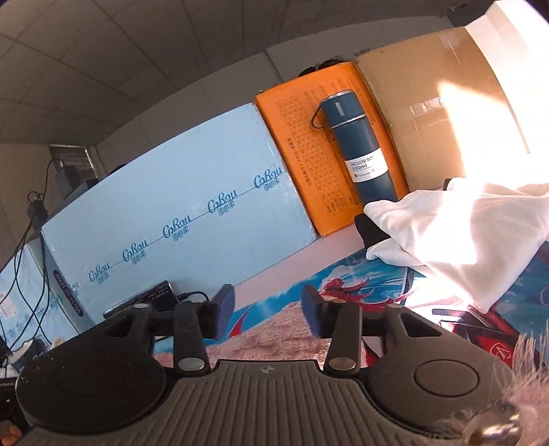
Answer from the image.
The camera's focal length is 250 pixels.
Give me the direct distance from point <425, 110> to the white folded cloth at <455, 232>. Give it in millimetres. Tell me briefly.
=> 264 millimeters
Which is closest to the camera between the blue vacuum bottle at <360, 147> and the orange box at <309, 144>? Answer in a sentence.
=> The blue vacuum bottle is closer to the camera.
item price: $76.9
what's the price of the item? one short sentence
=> the item's price is $76.9.
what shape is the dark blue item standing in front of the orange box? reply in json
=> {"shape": "cylinder"}
which one is more distant point <205, 71> or the cardboard box at <446, 103>
Answer in a sentence.
=> Point <205, 71> is farther.
Need depth of the white folded cloth at <455, 232> from the camera. Give it in millimetres. Tell me briefly.
=> Around 205 millimeters.
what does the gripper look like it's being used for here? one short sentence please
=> it seems to be reaching toward or handling a piece of cloth on the table.
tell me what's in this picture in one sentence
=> a tilted view from above a dark gripper shows a messy table with light blue packaging, an orange box, a dark blue bottle, a brown cardboard piece and some white and brownish cloth.
